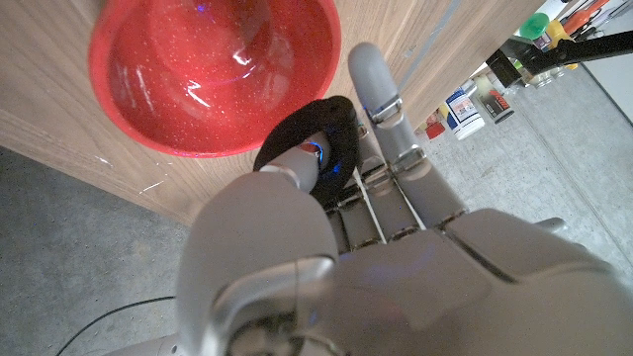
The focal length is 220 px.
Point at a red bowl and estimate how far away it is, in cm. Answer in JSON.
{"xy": [210, 65], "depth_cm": 18.9}
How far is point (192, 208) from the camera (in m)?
0.435
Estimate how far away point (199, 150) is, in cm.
19.9
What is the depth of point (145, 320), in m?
0.703
